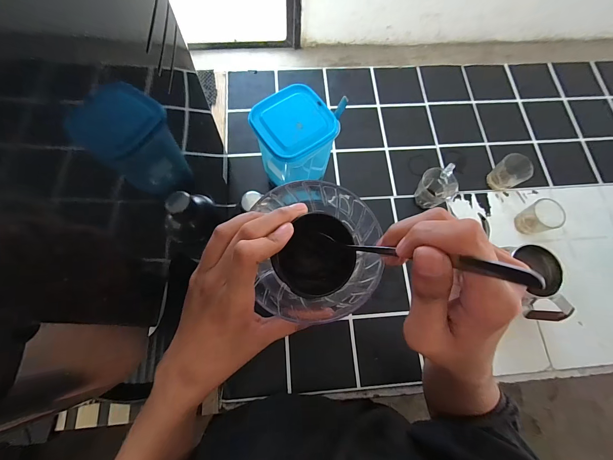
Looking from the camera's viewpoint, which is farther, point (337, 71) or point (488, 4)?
point (488, 4)

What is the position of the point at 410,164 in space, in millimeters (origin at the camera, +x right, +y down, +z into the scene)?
(196, -123, 556)

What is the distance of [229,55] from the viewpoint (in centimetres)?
143.2

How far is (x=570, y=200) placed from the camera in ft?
1.79

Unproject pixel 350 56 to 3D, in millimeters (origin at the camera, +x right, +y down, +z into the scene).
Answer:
(305, -1206, 2058)

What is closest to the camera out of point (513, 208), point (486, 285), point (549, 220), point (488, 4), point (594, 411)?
point (486, 285)

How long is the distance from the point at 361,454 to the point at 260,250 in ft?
0.75

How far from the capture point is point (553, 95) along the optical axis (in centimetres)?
64.1

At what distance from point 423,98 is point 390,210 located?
0.868 ft

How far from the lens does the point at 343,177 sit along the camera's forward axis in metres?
0.54

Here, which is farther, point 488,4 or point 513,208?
point 488,4

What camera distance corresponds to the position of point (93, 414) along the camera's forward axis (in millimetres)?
402

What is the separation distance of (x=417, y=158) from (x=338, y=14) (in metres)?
1.82

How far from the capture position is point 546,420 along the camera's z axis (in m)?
1.39

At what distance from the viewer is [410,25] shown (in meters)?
2.03

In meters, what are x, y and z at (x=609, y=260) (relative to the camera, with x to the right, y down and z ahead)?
(0.520, 0.052, 0.508)

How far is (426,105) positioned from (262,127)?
39.4 cm

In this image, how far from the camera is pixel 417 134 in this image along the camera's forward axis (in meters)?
0.58

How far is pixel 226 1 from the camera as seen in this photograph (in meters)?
1.72

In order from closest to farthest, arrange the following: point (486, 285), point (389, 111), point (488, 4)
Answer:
point (486, 285)
point (389, 111)
point (488, 4)

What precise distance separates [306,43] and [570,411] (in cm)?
254.3

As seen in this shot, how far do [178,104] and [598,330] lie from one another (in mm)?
769

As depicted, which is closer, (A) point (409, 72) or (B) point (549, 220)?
(B) point (549, 220)
